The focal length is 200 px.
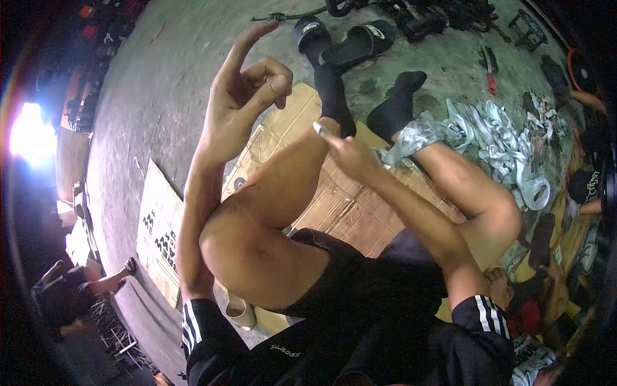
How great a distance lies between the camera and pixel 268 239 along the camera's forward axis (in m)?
0.278

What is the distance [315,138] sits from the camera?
0.415 metres

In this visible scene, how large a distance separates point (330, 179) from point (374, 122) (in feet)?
0.725

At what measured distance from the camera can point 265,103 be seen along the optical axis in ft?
0.550

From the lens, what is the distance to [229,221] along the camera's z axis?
9.68 inches

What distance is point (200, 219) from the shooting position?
9.40 inches

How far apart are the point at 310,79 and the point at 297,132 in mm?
195

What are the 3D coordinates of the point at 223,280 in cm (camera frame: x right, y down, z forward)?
(-12.8, 12.1, 24.0)

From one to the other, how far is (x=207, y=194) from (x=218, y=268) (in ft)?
0.338

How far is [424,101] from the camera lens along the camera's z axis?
502 mm

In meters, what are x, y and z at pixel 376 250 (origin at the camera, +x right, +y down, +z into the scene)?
(0.189, 0.169, 0.566)

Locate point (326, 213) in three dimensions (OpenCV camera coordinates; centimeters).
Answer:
(3.7, 5.5, 60.3)

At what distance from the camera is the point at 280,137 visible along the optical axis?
609mm

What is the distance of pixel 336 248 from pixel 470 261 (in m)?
0.283

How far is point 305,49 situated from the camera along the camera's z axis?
22.46 inches

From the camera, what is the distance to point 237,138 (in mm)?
186
